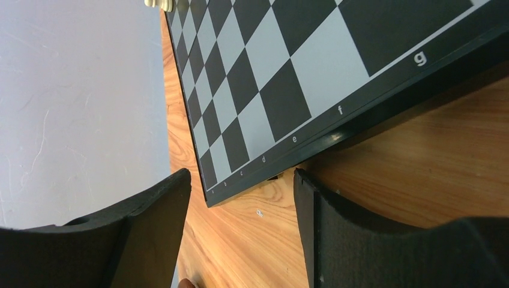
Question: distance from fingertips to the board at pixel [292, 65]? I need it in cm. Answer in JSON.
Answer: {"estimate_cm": 6.7}

